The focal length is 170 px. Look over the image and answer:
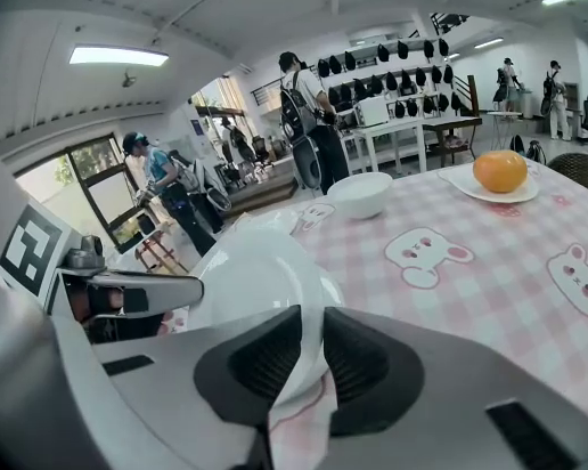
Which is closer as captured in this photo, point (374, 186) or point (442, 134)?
point (374, 186)

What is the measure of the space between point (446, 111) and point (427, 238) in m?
3.229

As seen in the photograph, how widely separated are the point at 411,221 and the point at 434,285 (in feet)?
0.339

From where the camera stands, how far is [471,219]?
5.88 inches

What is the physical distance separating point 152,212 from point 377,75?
14.764 feet

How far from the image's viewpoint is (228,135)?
3.354 metres

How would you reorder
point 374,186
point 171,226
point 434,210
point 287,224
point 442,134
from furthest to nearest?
point 171,226 → point 442,134 → point 287,224 → point 374,186 → point 434,210

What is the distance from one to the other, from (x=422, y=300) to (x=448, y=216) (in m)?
0.134

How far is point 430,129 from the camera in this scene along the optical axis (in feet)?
4.050

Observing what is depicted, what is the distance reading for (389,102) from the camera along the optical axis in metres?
1.814

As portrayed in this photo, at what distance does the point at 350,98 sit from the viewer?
6.233ft

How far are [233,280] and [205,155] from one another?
4745 mm

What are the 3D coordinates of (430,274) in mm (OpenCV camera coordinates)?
(127, 39, 132)

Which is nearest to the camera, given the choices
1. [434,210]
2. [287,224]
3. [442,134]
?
[434,210]

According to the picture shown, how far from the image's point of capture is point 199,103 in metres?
3.873

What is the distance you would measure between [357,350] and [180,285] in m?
0.146

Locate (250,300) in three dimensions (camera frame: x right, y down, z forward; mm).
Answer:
(-36, 54, 137)

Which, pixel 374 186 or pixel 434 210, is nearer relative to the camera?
pixel 434 210

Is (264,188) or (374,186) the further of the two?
(264,188)

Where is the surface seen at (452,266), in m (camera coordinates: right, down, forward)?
(0.150, 0.033, 0.125)

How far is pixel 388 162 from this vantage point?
2523 mm

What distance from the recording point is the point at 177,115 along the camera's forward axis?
3.144 metres

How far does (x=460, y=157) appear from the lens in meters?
1.717
